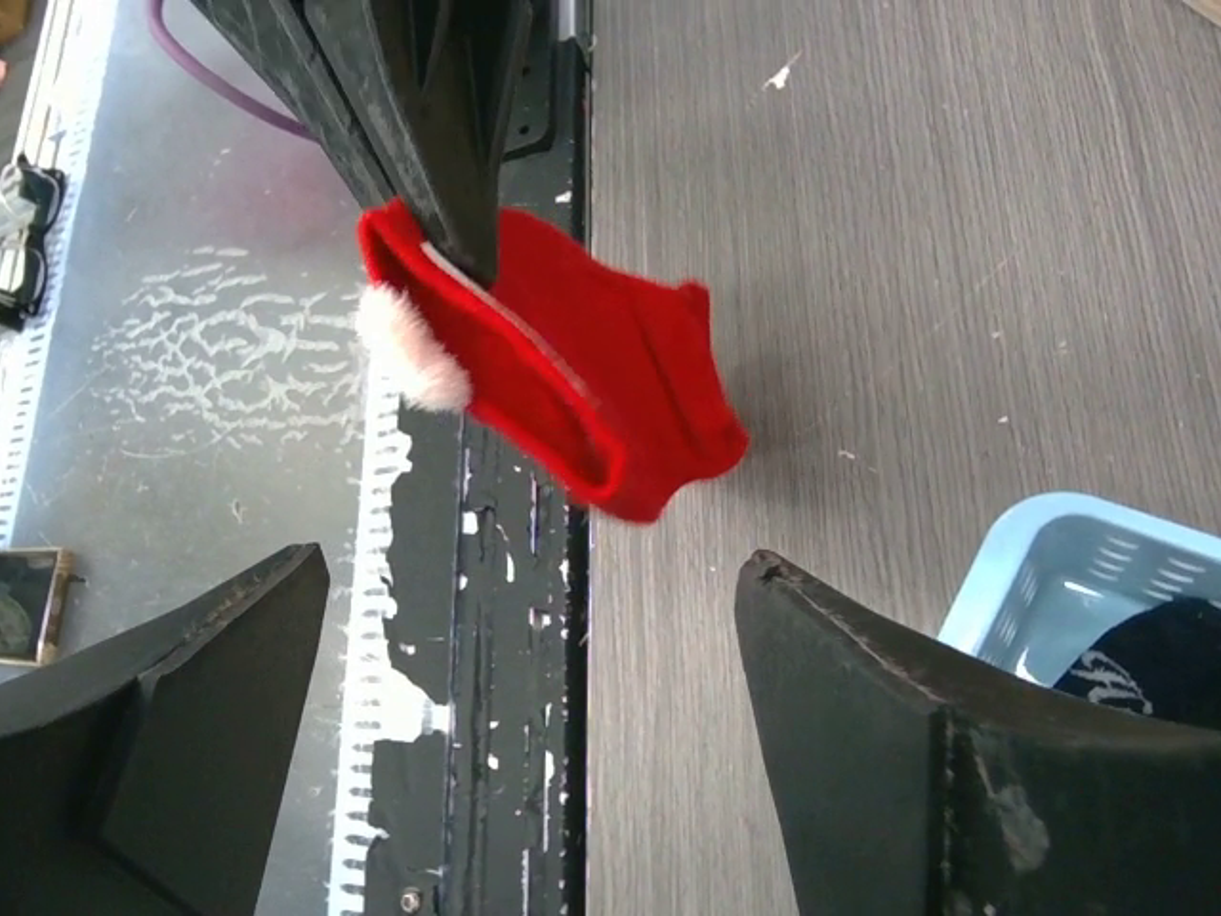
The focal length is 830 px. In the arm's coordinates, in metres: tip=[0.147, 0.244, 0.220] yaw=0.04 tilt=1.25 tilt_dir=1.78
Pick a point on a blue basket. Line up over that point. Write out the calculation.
Blue basket: pixel (1086, 562)
Where the gripper would land: (769, 667)
Error right in the image ≈ 0.109 m
Error up in the image ≈ 0.023 m
Image right, in the arm's axes = (cos(yaw), sin(yaw)) = (cos(0.04), sin(0.04)) = (0.999, 0.040)
Image up, in the arm's axes = (-sin(yaw), cos(yaw)) = (-0.040, 0.999)
Move = error right · image right + error up · image up = 0.109 · (0.999, 0.040) + 0.023 · (-0.040, 0.999) = (0.108, 0.027) m
New position = tip + move = (0.147, 0.244) + (0.108, 0.027) = (0.255, 0.271) m
Length of the move = √(0.108² + 0.027²) = 0.111 m
Lined up already (within 0.02 m)? 0.111 ≥ 0.02, so no
